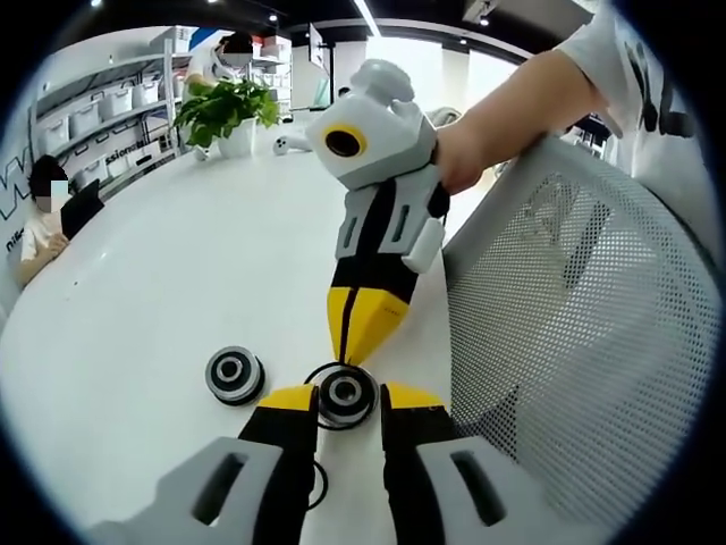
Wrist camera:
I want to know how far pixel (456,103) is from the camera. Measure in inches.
150.7 inches.

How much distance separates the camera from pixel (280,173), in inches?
19.2 inches.

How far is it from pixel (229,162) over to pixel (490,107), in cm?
70.8 centimeters.

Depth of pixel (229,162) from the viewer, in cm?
60.2 centimeters.

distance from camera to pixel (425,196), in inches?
5.3 inches.

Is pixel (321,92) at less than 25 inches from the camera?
Nope.

